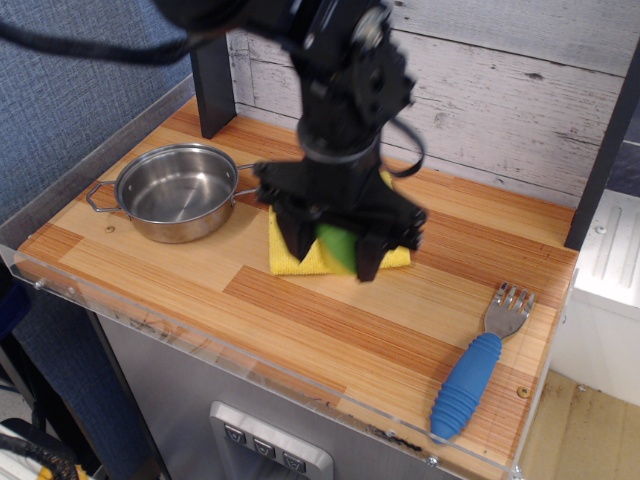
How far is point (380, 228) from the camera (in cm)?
34.1
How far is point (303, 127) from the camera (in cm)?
30.4
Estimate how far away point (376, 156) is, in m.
0.34
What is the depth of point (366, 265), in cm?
36.0
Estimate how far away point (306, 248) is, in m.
0.39
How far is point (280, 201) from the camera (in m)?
0.35
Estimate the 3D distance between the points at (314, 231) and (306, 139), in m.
0.11
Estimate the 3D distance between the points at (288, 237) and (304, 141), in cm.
8.5
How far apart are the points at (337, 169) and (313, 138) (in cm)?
2.1
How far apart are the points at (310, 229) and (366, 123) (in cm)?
12.4
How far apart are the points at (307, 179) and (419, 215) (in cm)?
6.3
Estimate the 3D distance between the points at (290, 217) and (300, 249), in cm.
3.5
